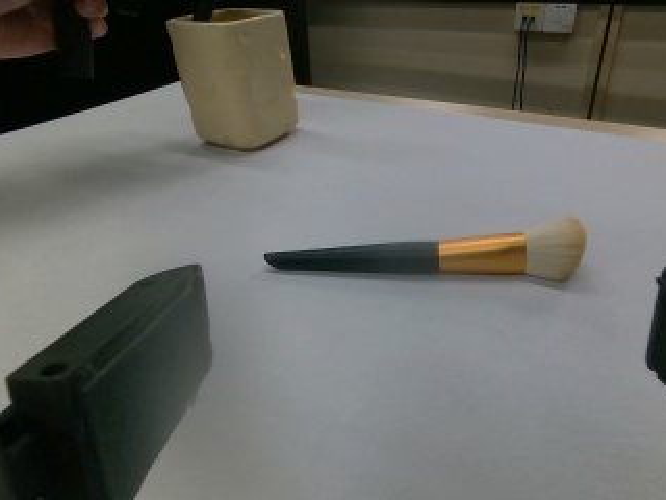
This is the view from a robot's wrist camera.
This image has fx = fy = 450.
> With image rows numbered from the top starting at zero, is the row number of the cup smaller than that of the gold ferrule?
yes
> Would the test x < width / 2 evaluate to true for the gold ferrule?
no
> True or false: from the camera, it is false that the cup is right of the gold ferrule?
true
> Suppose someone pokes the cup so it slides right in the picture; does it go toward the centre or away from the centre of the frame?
toward the centre
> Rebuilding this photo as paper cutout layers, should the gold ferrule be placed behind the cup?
no
